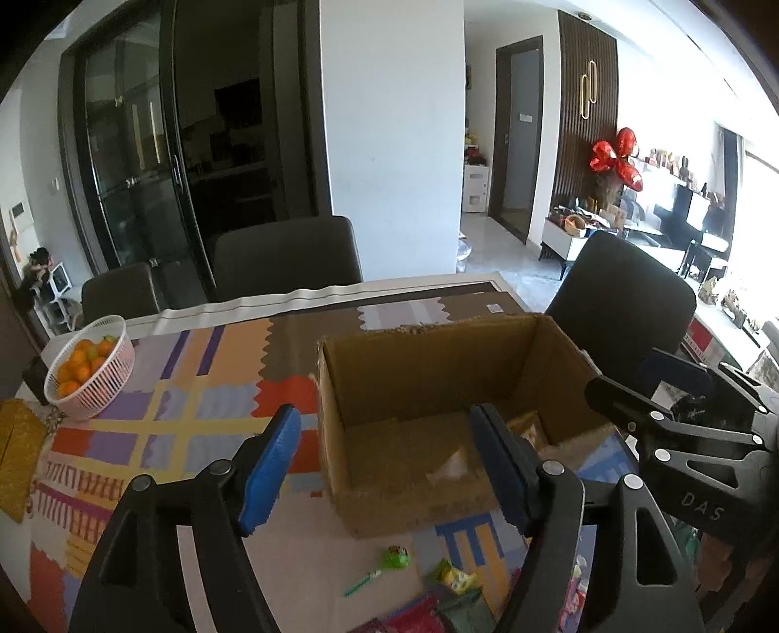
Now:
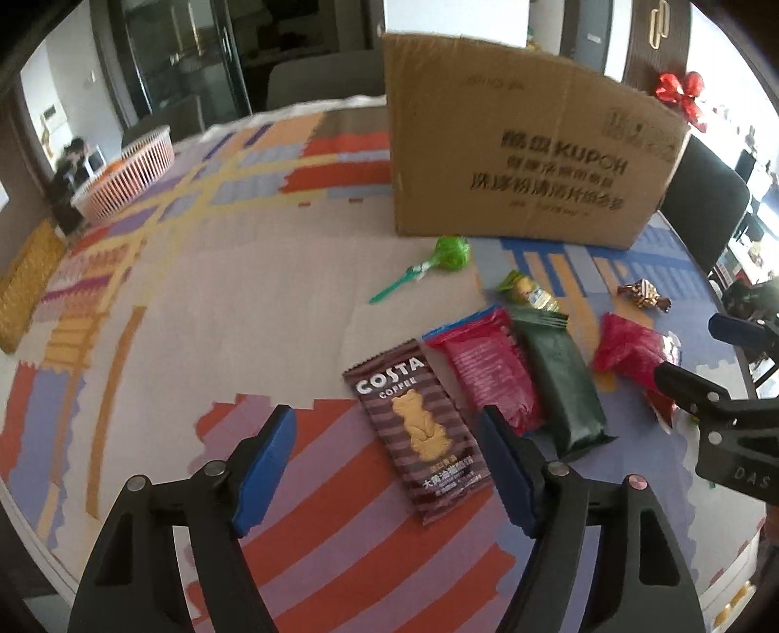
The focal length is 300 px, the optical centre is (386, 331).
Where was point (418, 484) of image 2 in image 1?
out of view
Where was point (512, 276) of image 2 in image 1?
[442, 565]
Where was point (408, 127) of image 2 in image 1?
[353, 522]
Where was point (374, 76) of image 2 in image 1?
[315, 252]
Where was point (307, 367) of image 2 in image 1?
out of view
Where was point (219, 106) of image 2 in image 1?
[173, 240]
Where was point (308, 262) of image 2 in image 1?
[293, 561]
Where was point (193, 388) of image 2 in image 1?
out of view
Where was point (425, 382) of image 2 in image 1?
out of view
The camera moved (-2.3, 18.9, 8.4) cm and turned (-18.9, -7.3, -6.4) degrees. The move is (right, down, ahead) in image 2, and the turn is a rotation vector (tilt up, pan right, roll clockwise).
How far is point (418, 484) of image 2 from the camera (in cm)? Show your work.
Same point in image 1: out of view, so can't triangulate
Depth ≈ 12.7 cm
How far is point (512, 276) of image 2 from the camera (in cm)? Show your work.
Same point in image 1: (442, 565)
Lens distortion: too large to triangulate
Depth ≈ 19.0 cm
